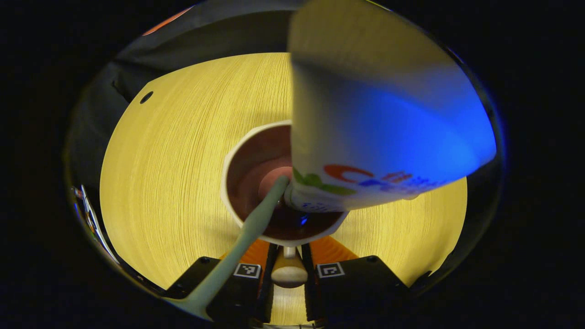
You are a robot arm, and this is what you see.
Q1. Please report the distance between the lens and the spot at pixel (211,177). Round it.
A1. Approx. 9 inches

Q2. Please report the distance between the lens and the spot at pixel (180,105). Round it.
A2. Approx. 11 inches

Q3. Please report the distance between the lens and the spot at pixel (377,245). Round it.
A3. Approx. 8 inches

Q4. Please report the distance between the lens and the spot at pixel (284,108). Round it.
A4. Approx. 11 inches

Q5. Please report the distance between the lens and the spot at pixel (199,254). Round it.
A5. Approx. 7 inches

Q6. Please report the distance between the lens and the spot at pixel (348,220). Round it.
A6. Approx. 9 inches

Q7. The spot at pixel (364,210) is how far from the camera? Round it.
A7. Approx. 9 inches

